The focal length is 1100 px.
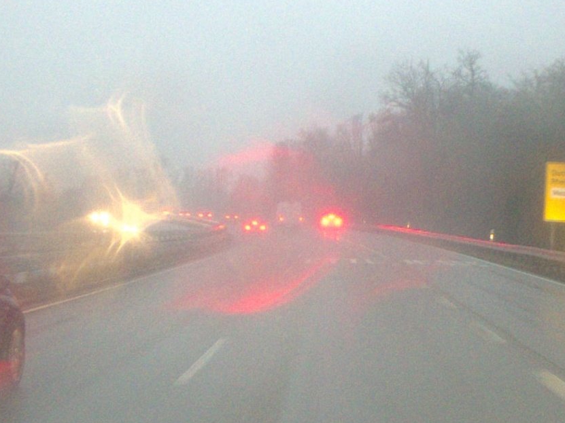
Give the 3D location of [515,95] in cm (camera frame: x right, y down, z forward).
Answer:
(933, -444, 4352)

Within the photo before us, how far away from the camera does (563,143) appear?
42965mm

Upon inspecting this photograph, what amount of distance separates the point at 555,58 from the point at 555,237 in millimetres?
6785

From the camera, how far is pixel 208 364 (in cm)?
1208

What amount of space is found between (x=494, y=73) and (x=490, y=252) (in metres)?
6.82

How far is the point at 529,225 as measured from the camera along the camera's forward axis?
4326 centimetres

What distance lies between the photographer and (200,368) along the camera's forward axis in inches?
468

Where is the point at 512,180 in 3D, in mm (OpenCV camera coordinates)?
(9198, -1163, 43358)

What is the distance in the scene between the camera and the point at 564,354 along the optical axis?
4282 cm

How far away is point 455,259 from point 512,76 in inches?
289

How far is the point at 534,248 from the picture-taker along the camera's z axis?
142 feet

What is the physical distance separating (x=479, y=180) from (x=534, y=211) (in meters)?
2.46

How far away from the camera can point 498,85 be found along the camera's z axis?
4327 centimetres

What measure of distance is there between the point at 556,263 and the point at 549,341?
2.99 meters

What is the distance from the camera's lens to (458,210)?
43566 mm

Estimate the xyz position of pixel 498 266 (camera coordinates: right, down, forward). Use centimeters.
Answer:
(863, 210, 4343)

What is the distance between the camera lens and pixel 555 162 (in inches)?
1695

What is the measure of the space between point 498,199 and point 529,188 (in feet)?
4.28
